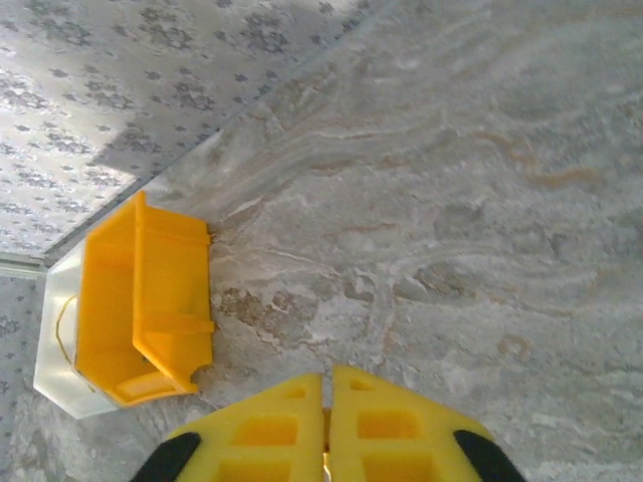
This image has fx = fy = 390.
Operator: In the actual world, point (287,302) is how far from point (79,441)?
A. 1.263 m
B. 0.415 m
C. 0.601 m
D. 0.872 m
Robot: B.
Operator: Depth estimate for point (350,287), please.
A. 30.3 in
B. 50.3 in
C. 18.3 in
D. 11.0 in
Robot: D.
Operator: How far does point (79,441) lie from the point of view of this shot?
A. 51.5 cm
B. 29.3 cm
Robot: A.
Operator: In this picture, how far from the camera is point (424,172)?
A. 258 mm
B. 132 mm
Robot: A.
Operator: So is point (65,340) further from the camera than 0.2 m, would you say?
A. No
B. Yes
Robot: B.
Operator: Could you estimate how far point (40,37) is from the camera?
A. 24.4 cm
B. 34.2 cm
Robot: B.
